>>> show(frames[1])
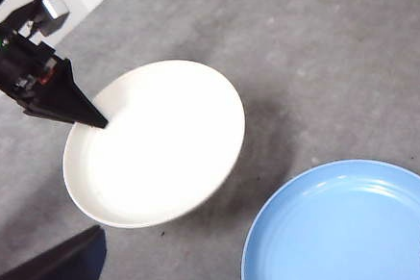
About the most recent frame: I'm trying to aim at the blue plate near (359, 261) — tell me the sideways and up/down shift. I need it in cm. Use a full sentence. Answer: The in-plane displacement between the gripper axis and the blue plate near (359, 261) amounts to 8.5 centimetres right and 17.6 centimetres down.
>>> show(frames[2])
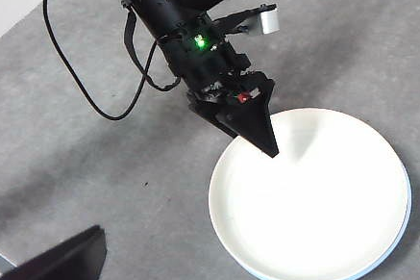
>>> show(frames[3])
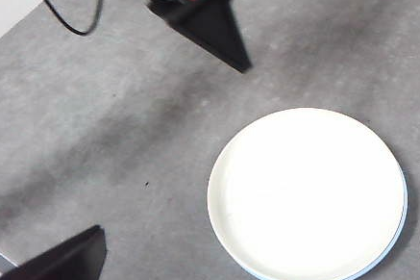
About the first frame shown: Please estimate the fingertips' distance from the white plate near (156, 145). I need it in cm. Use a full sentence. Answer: The distance separating the white plate near (156, 145) from the fingertips is 36.5 centimetres.
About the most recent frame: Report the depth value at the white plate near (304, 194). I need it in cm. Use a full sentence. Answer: In camera coordinates, the white plate near (304, 194) has a depth of 47.3 centimetres.
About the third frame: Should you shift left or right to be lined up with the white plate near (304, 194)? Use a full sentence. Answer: With the gripper as reference, the white plate near (304, 194) sits to the right.
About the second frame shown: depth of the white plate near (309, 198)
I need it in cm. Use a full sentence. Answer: The scene depth at the white plate near (309, 198) is 46.8 centimetres.
